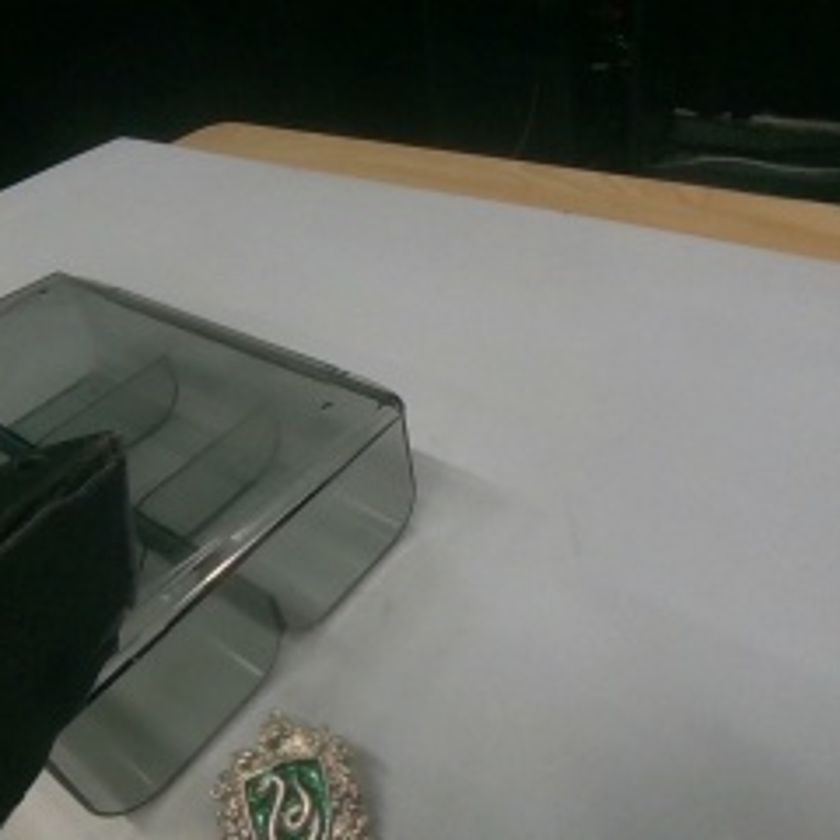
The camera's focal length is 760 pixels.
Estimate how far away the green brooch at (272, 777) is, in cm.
17.8
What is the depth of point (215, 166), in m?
0.528
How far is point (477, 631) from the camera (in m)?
0.211
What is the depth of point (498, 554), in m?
0.230
